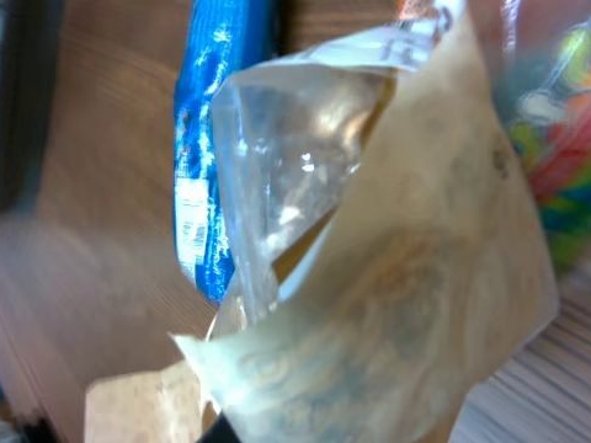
Of the two, the spot at pixel (485, 33) and the spot at pixel (92, 107), which is closest to the camera?
A: the spot at pixel (485, 33)
B: the spot at pixel (92, 107)
Answer: A
please estimate depth for the spot at pixel (70, 199)
A: 348 millimeters
B: 164 millimeters
C: 737 millimeters
Answer: A
Say whether the spot at pixel (120, 340) sits closer to the lens than the spot at pixel (261, 30) does.
A: No
B: Yes
Answer: A
Measure how far the spot at pixel (92, 107) and the spot at pixel (102, 41) are from each other.
A: 26 millimeters
B: 53 millimeters
Answer: B
Work out how far the spot at pixel (102, 41) is from the camera's viewpoint.
A: 82 millimeters
B: 606 millimeters
C: 311 millimeters
D: 160 millimeters
Answer: C
Could you work out the distance between the spot at pixel (120, 340) and the spot at pixel (70, 199)?
A: 135 millimeters
B: 77 millimeters
Answer: A
